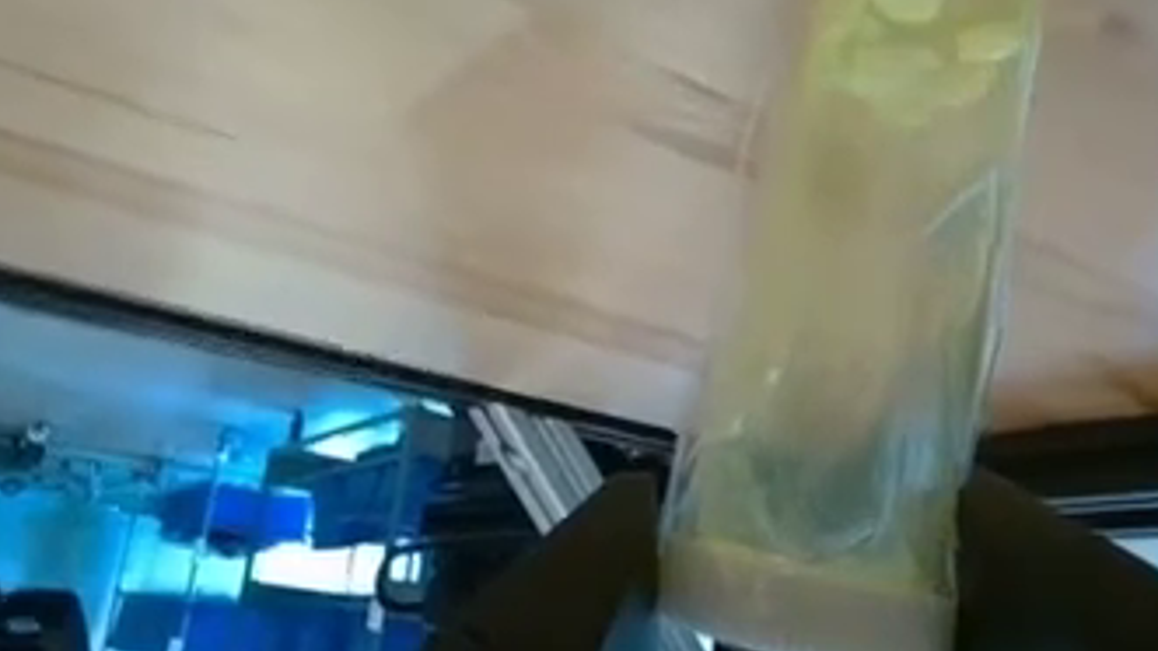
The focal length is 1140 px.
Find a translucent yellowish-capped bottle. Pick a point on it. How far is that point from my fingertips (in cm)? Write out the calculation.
Where the fingertips would meet: pixel (811, 526), depth ~ 10.9 cm
Translucent yellowish-capped bottle: pixel (841, 400), depth ~ 10.2 cm
Forward = object depth - fingertip depth = 10.2 - 10.9 = -0.7 cm
Right of the fingertips ~ 0.2 cm
Down from the fingertips ~ -1.2 cm
Straight-line distance = sqrt(forward**2 + right**2 + down**2) = sqrt((-0.7)**2 + 0.2**2 + (-1.2)**2) = 1.4 cm
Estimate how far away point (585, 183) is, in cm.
18.1
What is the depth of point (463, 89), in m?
0.154
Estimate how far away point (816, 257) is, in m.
0.106
